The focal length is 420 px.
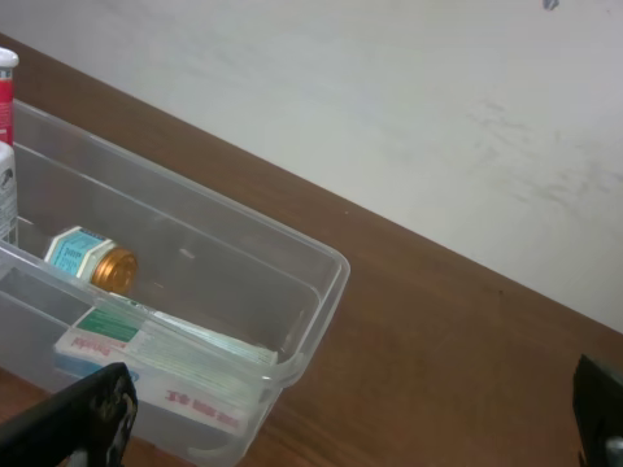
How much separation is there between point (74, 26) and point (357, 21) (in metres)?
0.47

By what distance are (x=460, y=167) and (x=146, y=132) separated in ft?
1.45

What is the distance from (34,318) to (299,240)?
15.8 cm

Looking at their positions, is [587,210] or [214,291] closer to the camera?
[214,291]

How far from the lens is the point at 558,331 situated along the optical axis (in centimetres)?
51.9

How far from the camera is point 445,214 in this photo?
23.57 inches

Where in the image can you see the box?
(166,363)

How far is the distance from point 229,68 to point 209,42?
0.149 feet

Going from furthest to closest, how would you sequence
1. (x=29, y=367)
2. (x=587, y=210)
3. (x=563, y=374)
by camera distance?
(x=587, y=210) → (x=563, y=374) → (x=29, y=367)

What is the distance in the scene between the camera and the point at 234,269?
1.051ft

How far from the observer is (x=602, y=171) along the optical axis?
1.660ft

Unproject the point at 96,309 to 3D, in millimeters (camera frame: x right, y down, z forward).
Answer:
(-105, 37, 214)

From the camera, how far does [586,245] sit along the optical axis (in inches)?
21.54

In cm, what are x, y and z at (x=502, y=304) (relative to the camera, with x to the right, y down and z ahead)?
(25.0, 9.2, 53.3)

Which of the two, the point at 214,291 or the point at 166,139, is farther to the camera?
the point at 166,139

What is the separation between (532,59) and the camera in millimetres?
488

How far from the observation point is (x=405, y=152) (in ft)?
1.92

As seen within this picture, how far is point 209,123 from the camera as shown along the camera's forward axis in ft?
2.22
